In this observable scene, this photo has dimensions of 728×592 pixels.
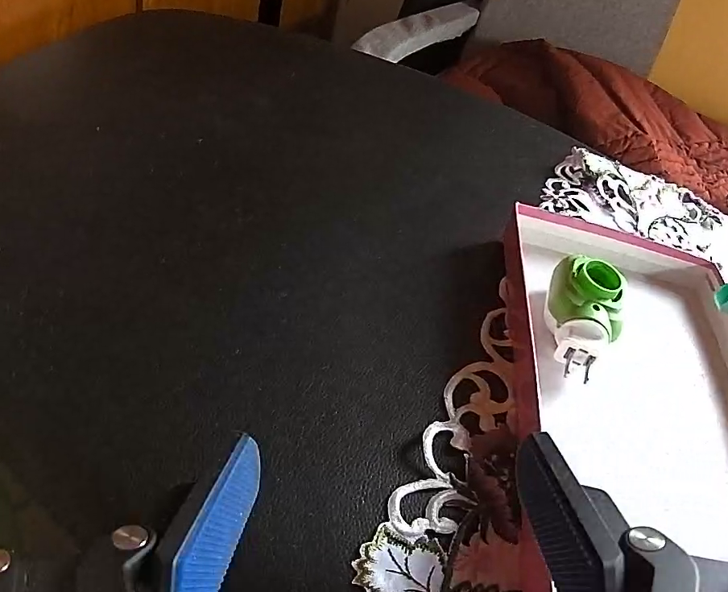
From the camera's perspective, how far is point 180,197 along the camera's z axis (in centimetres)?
32.4

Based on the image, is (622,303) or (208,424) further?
(622,303)

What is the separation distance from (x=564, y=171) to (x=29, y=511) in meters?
0.486

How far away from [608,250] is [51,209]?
1.346 feet

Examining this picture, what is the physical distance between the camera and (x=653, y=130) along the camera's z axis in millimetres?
664

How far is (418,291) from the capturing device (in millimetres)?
300

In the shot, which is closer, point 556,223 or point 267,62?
point 556,223

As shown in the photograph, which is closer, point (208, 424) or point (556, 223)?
point (208, 424)

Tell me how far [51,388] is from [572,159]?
46.4 centimetres

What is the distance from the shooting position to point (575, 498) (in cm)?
8.5

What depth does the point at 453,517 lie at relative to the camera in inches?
7.96

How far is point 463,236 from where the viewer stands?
344 mm

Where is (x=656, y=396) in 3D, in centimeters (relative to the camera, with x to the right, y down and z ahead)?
(18.1, 6.2, 26.4)

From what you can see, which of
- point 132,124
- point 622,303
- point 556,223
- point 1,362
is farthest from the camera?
point 132,124

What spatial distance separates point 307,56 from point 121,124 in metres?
0.246

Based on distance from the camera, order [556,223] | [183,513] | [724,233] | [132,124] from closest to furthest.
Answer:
[183,513] < [556,223] < [132,124] < [724,233]

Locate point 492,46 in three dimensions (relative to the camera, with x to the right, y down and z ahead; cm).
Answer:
(26.7, -53.2, 93.3)

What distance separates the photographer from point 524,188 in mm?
407

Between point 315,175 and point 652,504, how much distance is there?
1.036 ft

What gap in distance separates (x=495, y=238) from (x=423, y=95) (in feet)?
0.763

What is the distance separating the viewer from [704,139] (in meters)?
0.685

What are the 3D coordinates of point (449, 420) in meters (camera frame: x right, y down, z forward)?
(0.043, 0.062, 0.241)

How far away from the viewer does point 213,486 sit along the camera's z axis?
93mm
